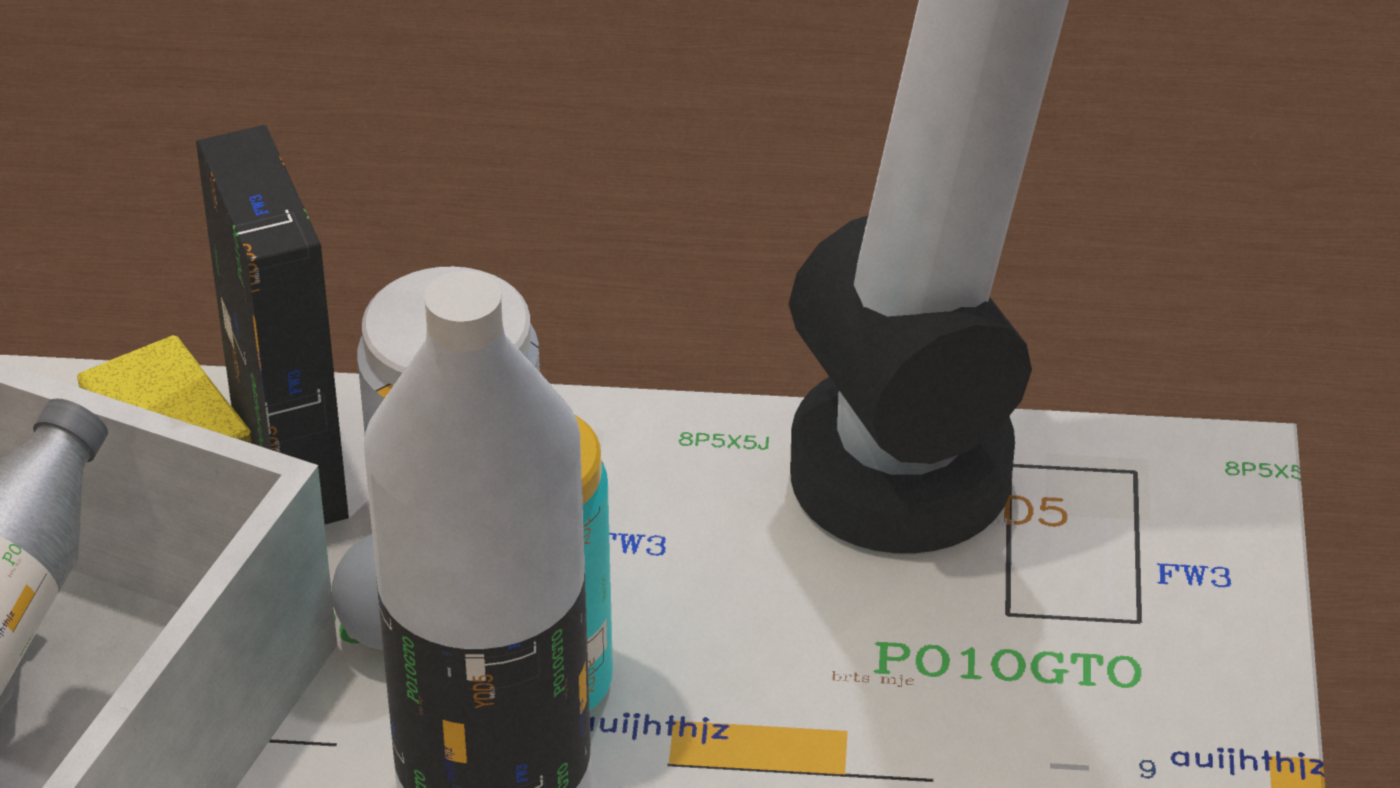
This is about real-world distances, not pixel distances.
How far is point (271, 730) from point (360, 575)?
0.270 feet

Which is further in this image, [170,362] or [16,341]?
[16,341]

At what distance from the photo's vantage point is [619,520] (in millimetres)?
1637

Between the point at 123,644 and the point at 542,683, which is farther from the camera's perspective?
the point at 123,644

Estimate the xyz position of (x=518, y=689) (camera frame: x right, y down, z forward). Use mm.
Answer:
(-76, 124, 1387)

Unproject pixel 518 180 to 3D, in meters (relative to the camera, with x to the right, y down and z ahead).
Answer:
(-0.153, -0.180, 2.784)

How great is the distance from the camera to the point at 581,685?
1.43 meters

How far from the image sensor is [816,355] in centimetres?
160.3

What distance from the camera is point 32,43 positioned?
115.05 inches

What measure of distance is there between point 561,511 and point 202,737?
230mm

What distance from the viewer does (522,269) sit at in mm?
2701

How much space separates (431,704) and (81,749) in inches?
5.76

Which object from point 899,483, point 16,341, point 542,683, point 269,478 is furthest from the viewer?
point 16,341

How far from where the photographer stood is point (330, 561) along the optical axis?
1616mm

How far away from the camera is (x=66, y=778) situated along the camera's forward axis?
1.36 m

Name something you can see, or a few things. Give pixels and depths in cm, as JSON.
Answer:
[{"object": "bottle", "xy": [480, 557], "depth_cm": 132.8}]

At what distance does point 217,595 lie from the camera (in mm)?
1435

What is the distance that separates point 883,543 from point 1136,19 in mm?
1430
